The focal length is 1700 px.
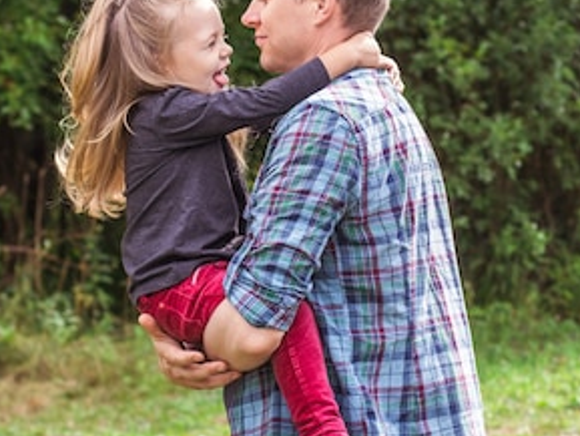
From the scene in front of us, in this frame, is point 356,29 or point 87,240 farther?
point 87,240

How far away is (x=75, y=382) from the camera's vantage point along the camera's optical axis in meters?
9.92

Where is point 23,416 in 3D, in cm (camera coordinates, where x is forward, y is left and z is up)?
(935, 147, -110)

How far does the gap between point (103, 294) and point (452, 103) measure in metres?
2.56

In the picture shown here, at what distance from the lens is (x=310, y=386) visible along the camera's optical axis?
2.84 metres

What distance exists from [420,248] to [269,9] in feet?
1.63

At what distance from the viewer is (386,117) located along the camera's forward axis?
9.59 ft

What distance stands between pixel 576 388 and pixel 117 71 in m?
6.15

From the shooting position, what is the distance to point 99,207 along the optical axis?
3.29 meters

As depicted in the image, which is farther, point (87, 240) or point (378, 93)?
point (87, 240)

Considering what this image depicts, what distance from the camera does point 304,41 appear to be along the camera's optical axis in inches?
118

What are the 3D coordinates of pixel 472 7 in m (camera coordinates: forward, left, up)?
(10.69, -1.15, 1.33)

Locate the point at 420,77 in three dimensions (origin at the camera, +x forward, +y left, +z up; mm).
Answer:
(10845, -834, 898)

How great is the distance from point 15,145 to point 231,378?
891 centimetres

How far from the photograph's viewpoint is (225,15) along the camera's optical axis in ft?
35.2

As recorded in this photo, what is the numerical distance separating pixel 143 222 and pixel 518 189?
8342 millimetres

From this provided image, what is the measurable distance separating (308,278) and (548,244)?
346 inches

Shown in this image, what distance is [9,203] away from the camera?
36.9 feet

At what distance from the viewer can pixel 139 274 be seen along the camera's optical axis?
3015 millimetres

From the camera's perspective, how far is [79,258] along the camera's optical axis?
1125cm
